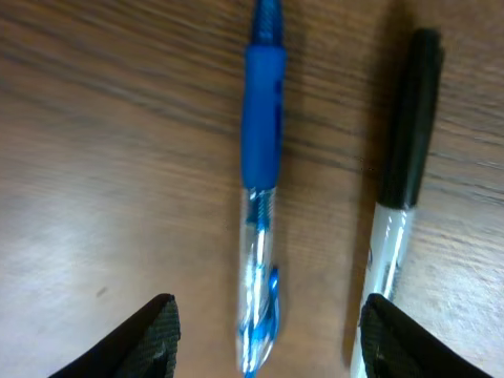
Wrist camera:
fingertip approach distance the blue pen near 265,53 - 1.0 inches
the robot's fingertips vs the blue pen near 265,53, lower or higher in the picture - Lower
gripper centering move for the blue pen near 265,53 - Left 0.1 inches, then up 2.6 inches
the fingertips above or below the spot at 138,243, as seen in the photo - Below
